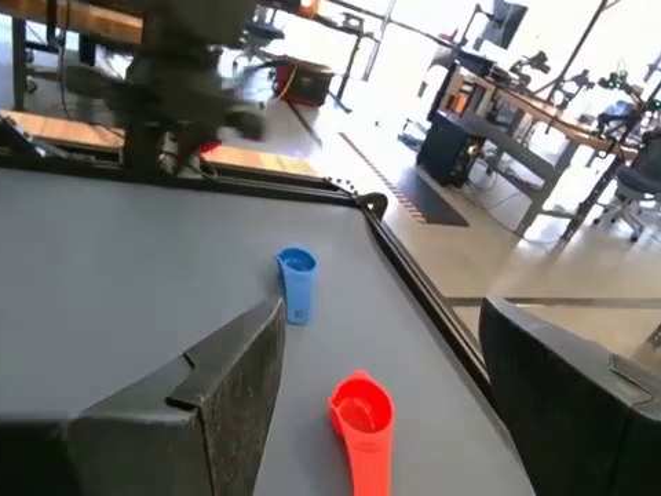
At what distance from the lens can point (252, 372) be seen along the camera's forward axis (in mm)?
80

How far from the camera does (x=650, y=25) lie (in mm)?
4000

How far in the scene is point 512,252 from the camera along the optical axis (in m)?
3.27

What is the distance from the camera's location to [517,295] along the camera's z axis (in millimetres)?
2722

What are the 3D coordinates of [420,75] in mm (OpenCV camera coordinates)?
(1040, -1984, 5126)

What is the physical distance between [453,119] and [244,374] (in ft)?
14.01

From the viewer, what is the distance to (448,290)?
253.8 cm

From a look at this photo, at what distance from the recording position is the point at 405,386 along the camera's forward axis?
1.674 feet

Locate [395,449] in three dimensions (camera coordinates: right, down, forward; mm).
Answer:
(64, 195, 432)

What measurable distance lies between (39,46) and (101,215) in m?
2.70

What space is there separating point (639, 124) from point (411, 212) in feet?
7.41

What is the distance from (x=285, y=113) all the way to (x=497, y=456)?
13.786ft

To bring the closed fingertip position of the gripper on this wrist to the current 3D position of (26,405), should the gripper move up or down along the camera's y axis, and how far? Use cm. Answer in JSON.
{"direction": "down", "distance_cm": 10.4}

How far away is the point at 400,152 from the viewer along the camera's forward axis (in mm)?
4494

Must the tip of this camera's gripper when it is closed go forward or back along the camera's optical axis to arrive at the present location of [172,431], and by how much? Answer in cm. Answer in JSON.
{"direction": "back", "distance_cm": 5.4}

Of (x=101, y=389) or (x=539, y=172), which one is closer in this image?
(x=101, y=389)

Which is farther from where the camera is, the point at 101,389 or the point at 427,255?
the point at 427,255

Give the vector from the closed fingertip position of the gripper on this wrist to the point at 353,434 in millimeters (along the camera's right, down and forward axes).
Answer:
(5, 146, 289)

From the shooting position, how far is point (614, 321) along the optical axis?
2.86 meters

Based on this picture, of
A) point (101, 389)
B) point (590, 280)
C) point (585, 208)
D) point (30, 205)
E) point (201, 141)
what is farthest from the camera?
point (585, 208)

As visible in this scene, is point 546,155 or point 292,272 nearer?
point 292,272

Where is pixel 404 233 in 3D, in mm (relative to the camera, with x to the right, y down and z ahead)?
(490, -96, 2969)

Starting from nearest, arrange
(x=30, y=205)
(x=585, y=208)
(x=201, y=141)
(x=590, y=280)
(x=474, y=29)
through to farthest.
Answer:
(x=201, y=141) → (x=30, y=205) → (x=590, y=280) → (x=585, y=208) → (x=474, y=29)

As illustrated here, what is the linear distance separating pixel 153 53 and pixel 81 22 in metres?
1.35

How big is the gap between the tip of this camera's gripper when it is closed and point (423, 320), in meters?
0.54

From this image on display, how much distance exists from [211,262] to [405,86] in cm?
509.0

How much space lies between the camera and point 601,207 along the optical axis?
176.66 inches
